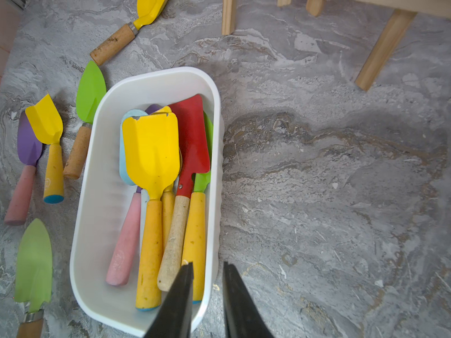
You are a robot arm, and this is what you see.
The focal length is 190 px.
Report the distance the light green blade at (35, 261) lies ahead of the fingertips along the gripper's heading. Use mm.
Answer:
94 mm.
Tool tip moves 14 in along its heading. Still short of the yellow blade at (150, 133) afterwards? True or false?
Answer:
False.
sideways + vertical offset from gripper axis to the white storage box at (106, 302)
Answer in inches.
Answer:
Left by 4.1 in / down by 4.4 in.
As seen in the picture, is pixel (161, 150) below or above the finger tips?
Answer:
Above.
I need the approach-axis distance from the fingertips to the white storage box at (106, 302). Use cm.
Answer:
5.0 cm.
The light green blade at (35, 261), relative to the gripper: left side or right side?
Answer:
Left.
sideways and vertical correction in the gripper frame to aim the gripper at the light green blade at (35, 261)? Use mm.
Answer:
Left by 214 mm / down by 112 mm.
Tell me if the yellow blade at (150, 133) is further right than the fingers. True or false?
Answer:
False.
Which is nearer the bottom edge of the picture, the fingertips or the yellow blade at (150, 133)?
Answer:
The fingertips.
